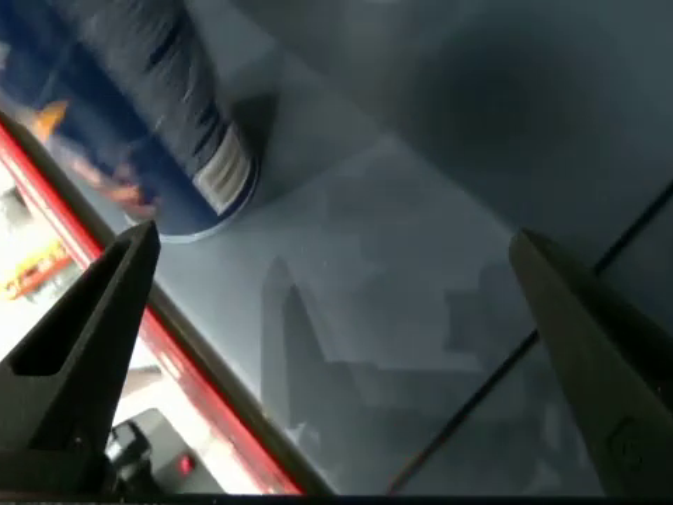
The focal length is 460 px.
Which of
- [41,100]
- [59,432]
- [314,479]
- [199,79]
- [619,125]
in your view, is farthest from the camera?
[619,125]

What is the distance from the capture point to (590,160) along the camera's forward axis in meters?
0.225

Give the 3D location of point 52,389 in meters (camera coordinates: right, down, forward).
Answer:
(-0.045, 0.022, 0.070)

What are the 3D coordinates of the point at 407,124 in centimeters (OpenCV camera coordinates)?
(3.5, -6.4, 23.3)

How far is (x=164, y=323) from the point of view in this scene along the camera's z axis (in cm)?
20.6

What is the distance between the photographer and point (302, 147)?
0.752 feet

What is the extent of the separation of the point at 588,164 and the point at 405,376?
0.132m

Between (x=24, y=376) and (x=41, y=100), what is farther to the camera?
(x=41, y=100)

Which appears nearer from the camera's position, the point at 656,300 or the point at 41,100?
the point at 41,100

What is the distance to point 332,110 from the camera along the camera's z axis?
236 mm

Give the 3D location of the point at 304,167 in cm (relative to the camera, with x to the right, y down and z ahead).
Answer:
(-1.6, -4.2, 22.6)

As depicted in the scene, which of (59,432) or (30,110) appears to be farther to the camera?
(30,110)

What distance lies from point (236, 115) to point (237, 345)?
118mm

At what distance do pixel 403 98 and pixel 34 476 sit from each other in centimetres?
22.2

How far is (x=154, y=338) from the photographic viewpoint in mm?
200

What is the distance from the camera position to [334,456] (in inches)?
7.21

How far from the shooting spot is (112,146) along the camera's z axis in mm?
135

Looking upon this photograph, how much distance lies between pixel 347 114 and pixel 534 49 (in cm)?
10.4

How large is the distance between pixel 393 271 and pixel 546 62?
0.452ft

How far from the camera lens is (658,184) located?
220 mm

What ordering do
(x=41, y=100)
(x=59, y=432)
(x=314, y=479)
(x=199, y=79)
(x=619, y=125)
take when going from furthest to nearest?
(x=619, y=125), (x=314, y=479), (x=199, y=79), (x=41, y=100), (x=59, y=432)

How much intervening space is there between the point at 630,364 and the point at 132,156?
13.9 cm

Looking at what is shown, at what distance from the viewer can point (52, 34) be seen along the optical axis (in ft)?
0.317
